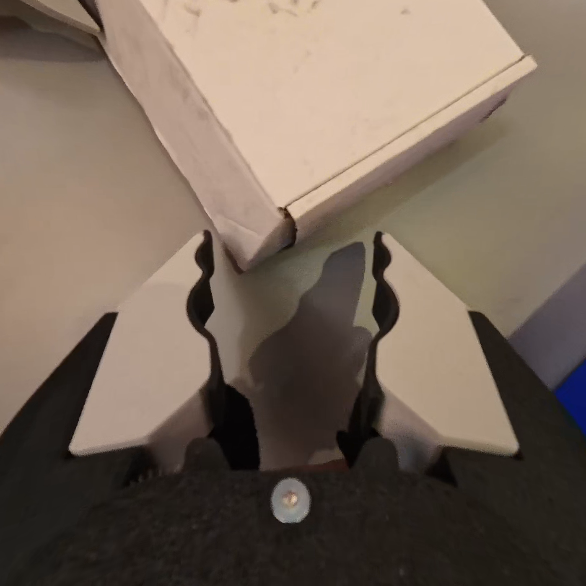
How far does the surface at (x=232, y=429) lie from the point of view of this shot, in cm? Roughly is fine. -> About 16 centimetres.
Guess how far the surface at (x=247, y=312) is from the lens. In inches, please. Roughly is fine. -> About 6 inches.
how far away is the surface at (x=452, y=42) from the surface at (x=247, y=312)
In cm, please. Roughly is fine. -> About 14 centimetres.
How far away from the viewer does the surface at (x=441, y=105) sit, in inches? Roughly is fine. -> About 4 inches.
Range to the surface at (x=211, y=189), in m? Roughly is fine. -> About 0.14 metres.
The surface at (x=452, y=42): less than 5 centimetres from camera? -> No.
